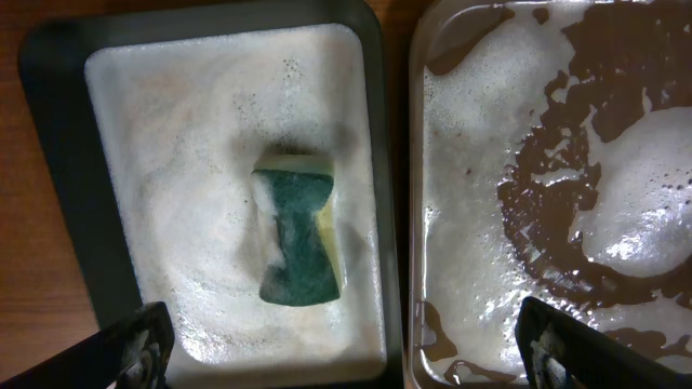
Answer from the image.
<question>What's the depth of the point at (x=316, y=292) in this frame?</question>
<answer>The camera is 22.2 centimetres from the point at (x=316, y=292).</answer>
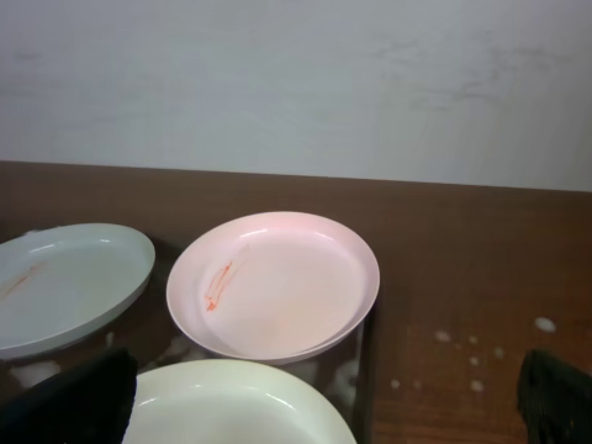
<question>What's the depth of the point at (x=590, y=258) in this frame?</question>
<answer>The camera is 41.4 centimetres from the point at (x=590, y=258).</answer>
